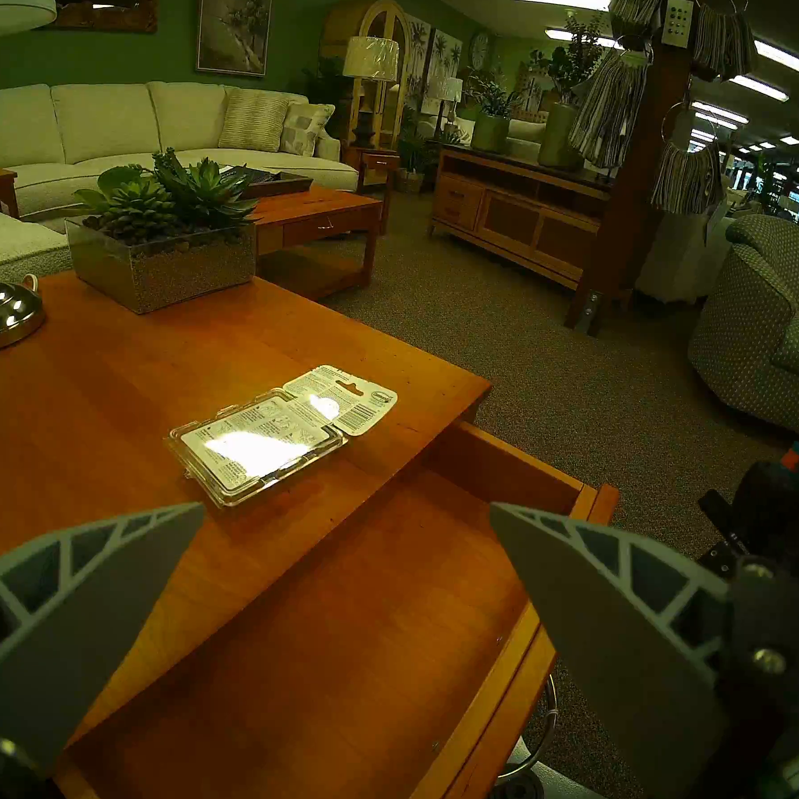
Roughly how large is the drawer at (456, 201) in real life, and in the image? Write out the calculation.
Physical size ≈ 30.0 cm
Edge pixels: (449, 222), (464, 181)
Apparent size = sqrt((464 - 449)^2 + (222 - 181)^2) = 44 px
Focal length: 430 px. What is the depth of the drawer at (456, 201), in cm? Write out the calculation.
Distance from the camera = focal length * physical size / apparent size = 430 * 30.0 / 44 = 293.2 cm
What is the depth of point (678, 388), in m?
1.830
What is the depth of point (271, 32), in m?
3.170
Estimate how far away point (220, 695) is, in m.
0.289
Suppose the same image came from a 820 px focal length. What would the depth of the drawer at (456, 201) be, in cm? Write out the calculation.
Distance from the camera = focal length * physical size / apparent size = 820 * 30.0 / 44 = 559.1 cm
